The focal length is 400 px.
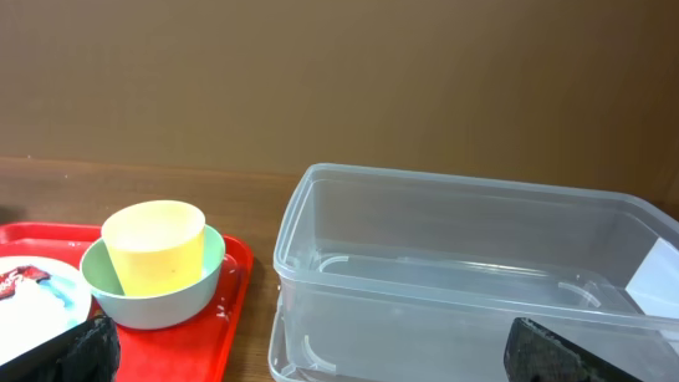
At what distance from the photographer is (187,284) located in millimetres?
305

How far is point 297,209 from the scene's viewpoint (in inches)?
12.63

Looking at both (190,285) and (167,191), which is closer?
(190,285)

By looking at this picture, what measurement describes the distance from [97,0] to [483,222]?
0.55 m

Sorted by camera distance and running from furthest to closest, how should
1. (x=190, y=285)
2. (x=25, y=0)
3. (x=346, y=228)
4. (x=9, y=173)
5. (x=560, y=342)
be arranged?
(x=9, y=173)
(x=25, y=0)
(x=346, y=228)
(x=190, y=285)
(x=560, y=342)

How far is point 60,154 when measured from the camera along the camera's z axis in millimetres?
613

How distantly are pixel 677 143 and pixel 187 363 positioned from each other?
2.216 ft

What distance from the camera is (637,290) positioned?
1.227ft

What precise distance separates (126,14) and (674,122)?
2.468 feet

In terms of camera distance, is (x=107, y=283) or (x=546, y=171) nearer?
(x=107, y=283)

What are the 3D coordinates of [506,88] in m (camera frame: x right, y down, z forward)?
(0.224, -0.137, 0.556)

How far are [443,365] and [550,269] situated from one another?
221 mm

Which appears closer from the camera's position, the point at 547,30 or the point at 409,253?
the point at 409,253

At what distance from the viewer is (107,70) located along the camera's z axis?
0.55 metres

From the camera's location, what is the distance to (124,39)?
53.2 cm

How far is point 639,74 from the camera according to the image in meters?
0.54

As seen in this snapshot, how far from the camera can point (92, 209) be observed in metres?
0.49

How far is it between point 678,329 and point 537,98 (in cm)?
38.9

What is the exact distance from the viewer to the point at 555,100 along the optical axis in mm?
561

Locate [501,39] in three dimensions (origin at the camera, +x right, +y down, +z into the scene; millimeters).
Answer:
(207, -194, 527)

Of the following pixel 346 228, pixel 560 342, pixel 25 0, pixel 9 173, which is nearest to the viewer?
pixel 560 342

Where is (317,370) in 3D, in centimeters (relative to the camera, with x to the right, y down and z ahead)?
(-1.6, 13.1, 29.5)

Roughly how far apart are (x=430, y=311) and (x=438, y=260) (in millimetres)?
200
